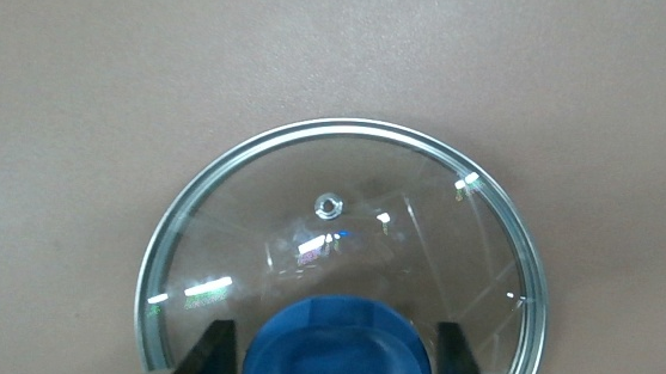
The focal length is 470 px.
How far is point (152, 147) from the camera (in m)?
0.193
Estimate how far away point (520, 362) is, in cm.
19.7
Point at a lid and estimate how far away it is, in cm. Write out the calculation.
Position in the image: (340, 207)
Edges: (152, 239), (537, 257)
Size in the image = √((537 - 152)² + (257 - 239)²) = 385 px
Actual size ≈ 15.9 cm
Distance from the camera = focal length · actual size / size in the image = 470 · 15.9 / 385 = 19.4 cm
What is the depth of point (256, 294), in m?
0.191
